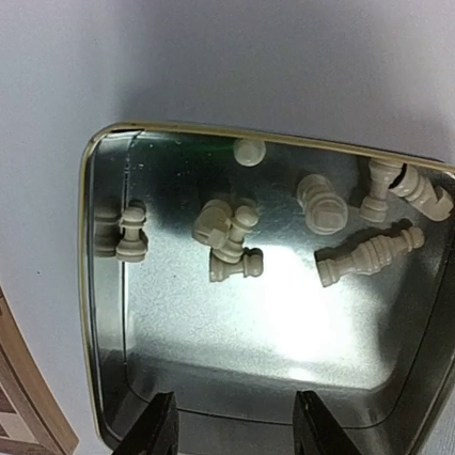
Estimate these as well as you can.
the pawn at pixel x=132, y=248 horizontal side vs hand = Left.
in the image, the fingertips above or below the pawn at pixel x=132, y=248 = Below.
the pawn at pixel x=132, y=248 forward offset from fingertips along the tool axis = 9.9 cm.
